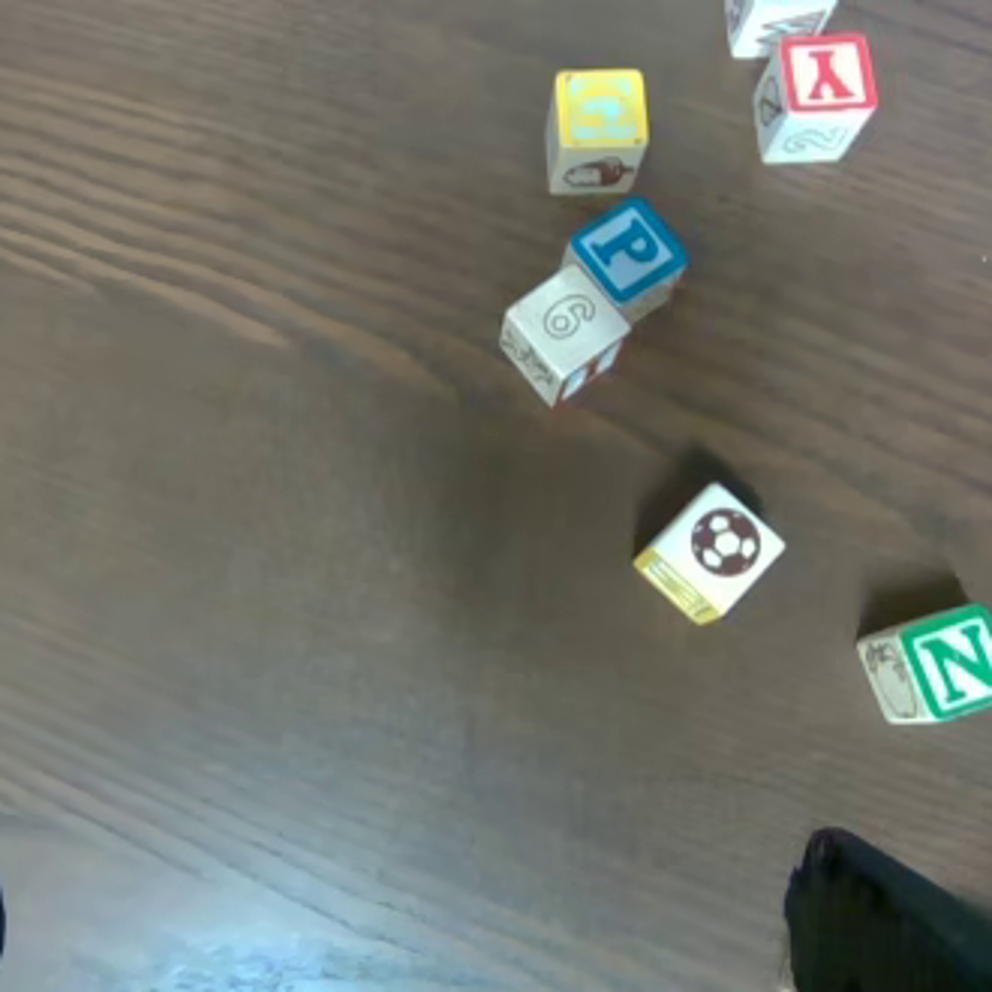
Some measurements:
The physical width of the yellow-topped cube at (596, 130) comes out to 3.4 cm.
The real-world width of the blue-lettered cube at (629, 254) is close to 3.4 cm.
The depth of the yellow-topped cube at (596, 130) is 33.4 cm.
